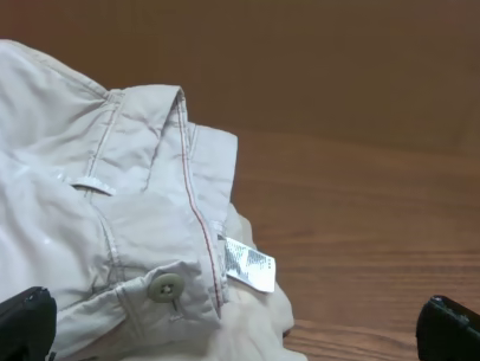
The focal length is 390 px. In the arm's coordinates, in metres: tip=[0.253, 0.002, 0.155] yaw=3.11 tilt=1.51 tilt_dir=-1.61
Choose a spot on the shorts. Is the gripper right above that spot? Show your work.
Shorts: at (15, 207)
Where the gripper would land: below the picture
Error right in the picture ≈ -0.108 m
Error up in the picture ≈ 0.093 m
Picture right, in the arm's axes = (cos(yaw), sin(yaw)) = (cos(3.11), sin(3.11)) = (-1.000, 0.032)
Picture up, in the arm's axes = (-sin(yaw), cos(yaw)) = (-0.032, -1.000)
Move = error right * picture right + error up * picture up = -0.108 * (-1.000, 0.032) + 0.093 * (-0.032, -1.000) = (0.105, -0.096) m
Target = tip + move = (0.253, 0.002) + (0.105, -0.096) = (0.358, -0.094) m
Length of the move = sqrt(0.105^2 + (-0.096)^2) = 0.142 m
Lined up (within 0.02 m)? 0.142 >= 0.02, so no
